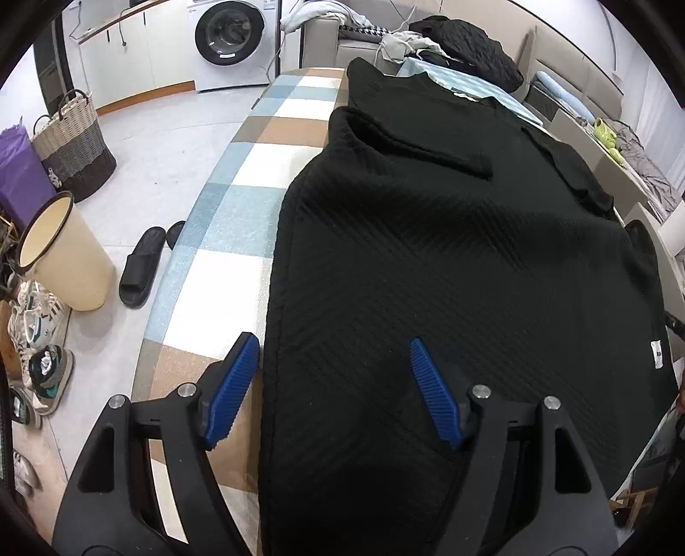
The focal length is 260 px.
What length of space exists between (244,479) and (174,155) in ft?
4.977

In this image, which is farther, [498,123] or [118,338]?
[118,338]

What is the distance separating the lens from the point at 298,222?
17.2cm

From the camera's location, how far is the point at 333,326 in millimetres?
141

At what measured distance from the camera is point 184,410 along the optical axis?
62 millimetres

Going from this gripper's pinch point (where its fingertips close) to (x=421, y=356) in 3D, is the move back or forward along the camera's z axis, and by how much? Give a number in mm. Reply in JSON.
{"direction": "back", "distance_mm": 30}

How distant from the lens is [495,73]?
124.3cm

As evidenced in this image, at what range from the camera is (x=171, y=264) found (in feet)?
0.547

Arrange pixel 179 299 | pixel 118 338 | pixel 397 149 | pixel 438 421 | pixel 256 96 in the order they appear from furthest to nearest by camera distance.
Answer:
pixel 256 96 > pixel 118 338 > pixel 397 149 > pixel 179 299 > pixel 438 421

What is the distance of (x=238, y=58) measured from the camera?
144.6cm

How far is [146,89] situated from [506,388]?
3.123 m

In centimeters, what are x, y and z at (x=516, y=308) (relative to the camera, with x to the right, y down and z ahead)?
(13.5, 3.0, 16.1)

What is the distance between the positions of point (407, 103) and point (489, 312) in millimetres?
330

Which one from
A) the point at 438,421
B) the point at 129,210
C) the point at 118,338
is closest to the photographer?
the point at 438,421

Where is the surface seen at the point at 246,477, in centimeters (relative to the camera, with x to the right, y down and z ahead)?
(-4.6, 10.9, 9.9)

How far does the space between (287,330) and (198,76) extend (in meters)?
2.504

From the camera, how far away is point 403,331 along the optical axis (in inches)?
5.68

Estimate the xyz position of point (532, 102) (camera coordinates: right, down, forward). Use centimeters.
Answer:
(216.0, -181.7, 181.8)

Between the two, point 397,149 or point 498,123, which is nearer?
point 397,149

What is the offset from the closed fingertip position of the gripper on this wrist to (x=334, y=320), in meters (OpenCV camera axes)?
(0.000, -0.006, 0.012)

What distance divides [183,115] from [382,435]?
2107 millimetres

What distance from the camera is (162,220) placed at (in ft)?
2.911

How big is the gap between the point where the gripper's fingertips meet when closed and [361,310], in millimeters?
26

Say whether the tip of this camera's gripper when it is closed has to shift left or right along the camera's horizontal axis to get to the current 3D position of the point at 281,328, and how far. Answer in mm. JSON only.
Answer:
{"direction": "left", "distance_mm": 28}

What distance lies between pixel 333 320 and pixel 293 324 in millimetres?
22

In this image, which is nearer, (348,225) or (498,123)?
(348,225)

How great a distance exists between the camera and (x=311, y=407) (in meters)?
0.116
